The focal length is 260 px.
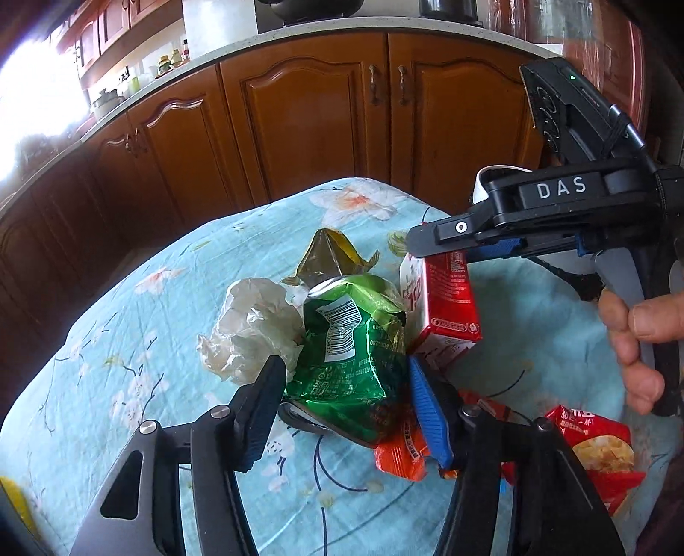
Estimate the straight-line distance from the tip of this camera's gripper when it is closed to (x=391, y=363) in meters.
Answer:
0.030

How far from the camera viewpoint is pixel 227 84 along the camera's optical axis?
51.9cm

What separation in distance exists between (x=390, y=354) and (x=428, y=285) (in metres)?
0.039

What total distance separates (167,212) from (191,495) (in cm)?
116.6

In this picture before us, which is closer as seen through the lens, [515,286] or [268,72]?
[515,286]

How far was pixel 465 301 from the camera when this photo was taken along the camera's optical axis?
0.119 meters

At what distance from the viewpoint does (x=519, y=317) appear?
0.539 feet

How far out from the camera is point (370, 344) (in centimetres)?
10.7

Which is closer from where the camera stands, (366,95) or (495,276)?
(495,276)

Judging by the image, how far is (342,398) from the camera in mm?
99

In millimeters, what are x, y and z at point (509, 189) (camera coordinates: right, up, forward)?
(58, 38, 77)

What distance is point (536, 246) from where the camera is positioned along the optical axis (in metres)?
0.138

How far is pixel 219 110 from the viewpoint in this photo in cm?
58.5

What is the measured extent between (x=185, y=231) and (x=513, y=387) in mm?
1227

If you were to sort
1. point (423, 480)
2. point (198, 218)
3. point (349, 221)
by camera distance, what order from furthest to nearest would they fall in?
1. point (198, 218)
2. point (349, 221)
3. point (423, 480)

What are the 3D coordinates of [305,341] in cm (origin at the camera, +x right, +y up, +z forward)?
(-2.0, -2.3, 12.9)

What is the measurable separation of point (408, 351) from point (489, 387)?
2.60 inches

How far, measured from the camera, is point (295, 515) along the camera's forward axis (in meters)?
0.100

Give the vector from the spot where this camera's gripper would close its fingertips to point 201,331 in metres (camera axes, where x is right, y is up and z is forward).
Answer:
(-0.113, 0.006, 0.054)

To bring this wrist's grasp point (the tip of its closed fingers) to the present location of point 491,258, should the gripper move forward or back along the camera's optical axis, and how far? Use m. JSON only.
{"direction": "forward", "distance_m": 0.028}

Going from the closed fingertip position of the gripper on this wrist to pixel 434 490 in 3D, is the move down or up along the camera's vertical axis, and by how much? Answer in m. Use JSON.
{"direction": "down", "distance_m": 0.067}

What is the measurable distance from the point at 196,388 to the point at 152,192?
1.111 meters

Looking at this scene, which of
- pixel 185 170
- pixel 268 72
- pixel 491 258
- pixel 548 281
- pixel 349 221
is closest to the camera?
pixel 491 258

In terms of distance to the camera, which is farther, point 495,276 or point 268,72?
point 268,72

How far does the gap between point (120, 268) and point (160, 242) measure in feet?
1.009

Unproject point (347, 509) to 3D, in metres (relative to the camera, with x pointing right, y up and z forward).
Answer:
(0.000, -0.109, 0.102)

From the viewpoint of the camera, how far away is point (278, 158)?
2.317ft
